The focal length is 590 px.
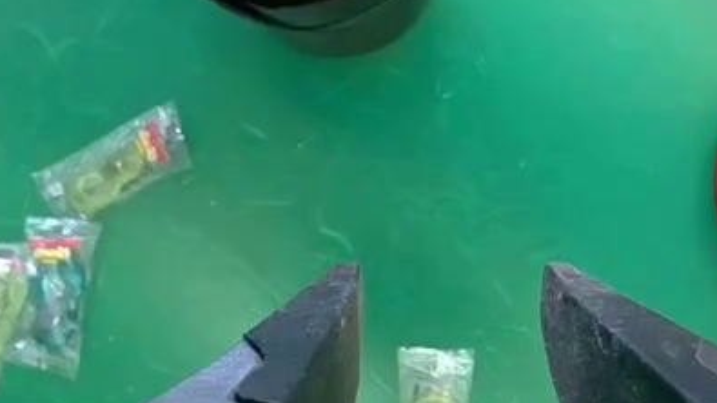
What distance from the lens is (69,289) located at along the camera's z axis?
0.316m

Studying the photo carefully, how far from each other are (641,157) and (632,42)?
0.065 m

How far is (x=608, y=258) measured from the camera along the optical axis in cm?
29.7

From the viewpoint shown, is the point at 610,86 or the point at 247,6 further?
the point at 610,86

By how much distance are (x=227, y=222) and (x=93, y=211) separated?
0.070 meters

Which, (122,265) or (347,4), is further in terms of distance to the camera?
(122,265)

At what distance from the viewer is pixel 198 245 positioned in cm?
31.5

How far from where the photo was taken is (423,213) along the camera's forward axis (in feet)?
1.011

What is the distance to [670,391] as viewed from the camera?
6.2 cm

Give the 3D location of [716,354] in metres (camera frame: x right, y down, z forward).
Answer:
(0.043, 0.018, 0.067)

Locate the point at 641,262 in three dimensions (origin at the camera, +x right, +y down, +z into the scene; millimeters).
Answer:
(148, 32, 295)

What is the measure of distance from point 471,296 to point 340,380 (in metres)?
0.224

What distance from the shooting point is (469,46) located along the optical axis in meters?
0.319

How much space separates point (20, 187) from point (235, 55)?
13.2 cm

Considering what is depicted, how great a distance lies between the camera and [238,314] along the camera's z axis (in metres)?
0.308

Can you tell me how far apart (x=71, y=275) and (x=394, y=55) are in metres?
0.204

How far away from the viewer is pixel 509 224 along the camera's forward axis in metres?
0.304

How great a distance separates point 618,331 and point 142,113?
301mm

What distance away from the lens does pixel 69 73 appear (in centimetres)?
33.4

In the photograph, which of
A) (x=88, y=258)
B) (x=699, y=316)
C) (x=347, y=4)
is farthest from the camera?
(x=88, y=258)

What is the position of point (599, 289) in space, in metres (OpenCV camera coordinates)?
(0.038, 0.014, 0.089)

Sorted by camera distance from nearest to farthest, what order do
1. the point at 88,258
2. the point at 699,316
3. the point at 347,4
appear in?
the point at 347,4 < the point at 699,316 < the point at 88,258

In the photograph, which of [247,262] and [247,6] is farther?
[247,262]
